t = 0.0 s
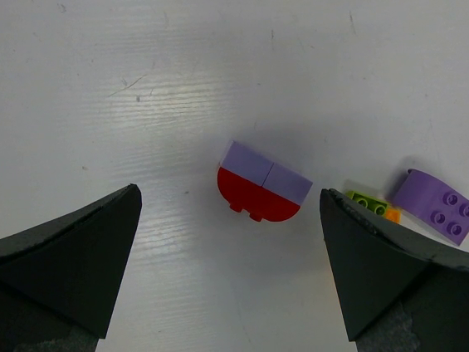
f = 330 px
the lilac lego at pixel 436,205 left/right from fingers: Right: 15 cm.
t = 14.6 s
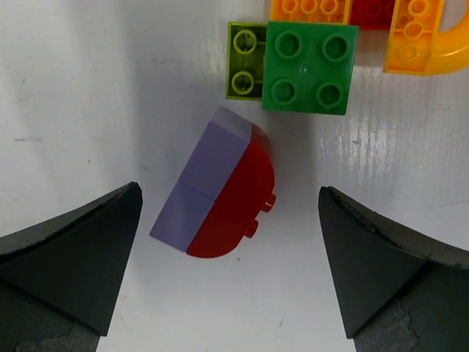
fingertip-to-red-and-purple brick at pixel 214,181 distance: 1 cm.
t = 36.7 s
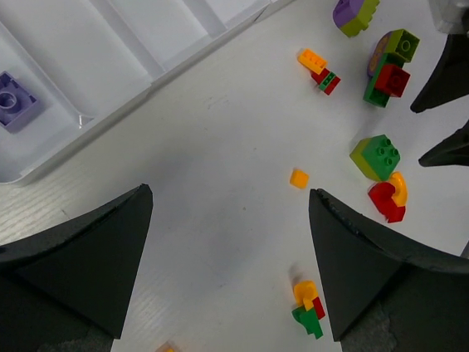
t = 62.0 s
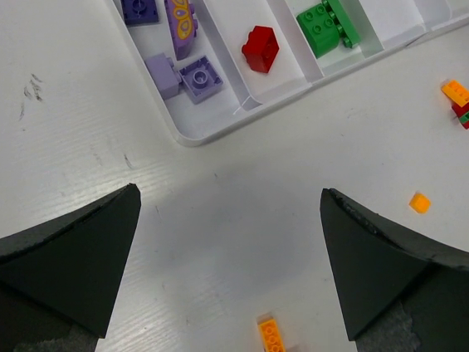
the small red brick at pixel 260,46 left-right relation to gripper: Right.
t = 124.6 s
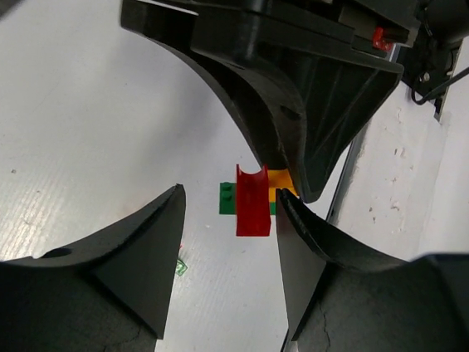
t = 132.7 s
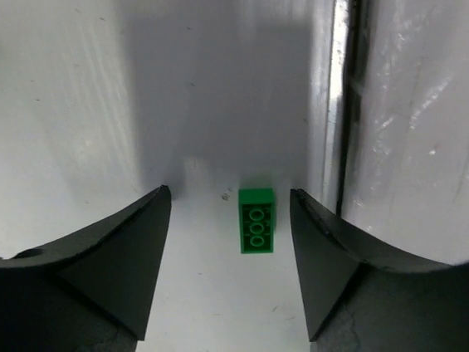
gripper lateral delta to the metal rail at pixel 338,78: Right: 4 cm.
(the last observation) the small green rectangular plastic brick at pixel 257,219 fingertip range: 2 cm.
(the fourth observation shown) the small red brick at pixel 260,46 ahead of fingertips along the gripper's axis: 19 cm.
